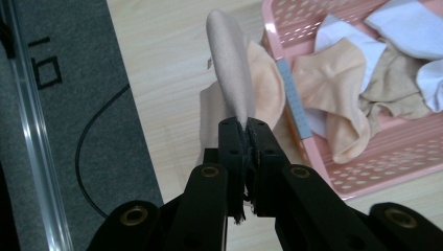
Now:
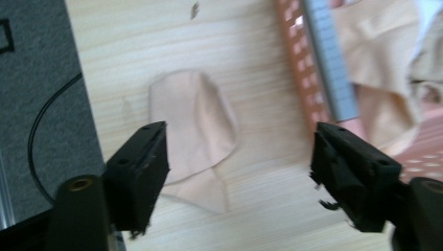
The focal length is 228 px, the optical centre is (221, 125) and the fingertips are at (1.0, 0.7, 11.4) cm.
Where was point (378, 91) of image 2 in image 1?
[336, 115]
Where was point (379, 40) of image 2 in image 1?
[336, 78]
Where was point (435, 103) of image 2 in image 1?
[390, 116]
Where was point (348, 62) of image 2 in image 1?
[316, 94]
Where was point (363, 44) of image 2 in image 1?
[326, 81]
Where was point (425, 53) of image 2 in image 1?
[377, 82]
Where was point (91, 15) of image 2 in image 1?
[141, 72]
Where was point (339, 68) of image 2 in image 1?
[294, 102]
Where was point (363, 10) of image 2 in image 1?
[325, 58]
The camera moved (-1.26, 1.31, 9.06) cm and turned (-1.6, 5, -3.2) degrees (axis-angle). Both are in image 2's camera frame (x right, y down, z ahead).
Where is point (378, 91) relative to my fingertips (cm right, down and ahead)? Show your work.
Match in image 1: (336, 115)
Lens distortion: small
Corrected for the turn = (336, 115) rotated by (1.6, -5, 3.2) degrees = (313, 115)
Shift in x = 313 - 378 = -65 px
Pixels from centre = 313 - 221 = 92 px
Depth = (focal length * move right - pixels from centre * move ahead) / shift = (228 * (-1.26) - 92 * 9.06) / (-65) = (-287.28 - 833.52) / (-65) = -1120.8 / (-65) = 17.2 cm
Right of the camera ≈ 12.0 cm
Down from the camera ≈ -2.6 cm
From the fingertips = (right, down, depth) - fingertips = (12.0, -2.6, 17.2) - (1.0, 0.7, 11.4) = (11.0, -3.3, 5.8) cm
Between the fingers? no
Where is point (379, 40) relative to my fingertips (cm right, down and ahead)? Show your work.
Match in image 1: (336, 78)
Lens distortion: small
Corrected for the turn = (336, 78) rotated by (1.6, -5, 3.2) degrees = (315, 79)
Shift in x = 315 - 379 = -64 px
Pixels from centre = 315 - 221 = 94 px
Depth = (focal length * move right - pixels from centre * move ahead) / shift = (228 * (-1.26) - 94 * 9.06) / (-64) = (-287.28 - 851.64) / (-64) = -1138.92 / (-64) = 17.8 cm
Right of the camera ≈ 12.5 cm
Down from the camera ≈ -6.8 cm
From the fingertips = (right, down, depth) - fingertips = (12.5, -6.8, 17.8) - (1.0, 0.7, 11.4) = (11.5, -7.5, 6.4) cm
Between the fingers? no
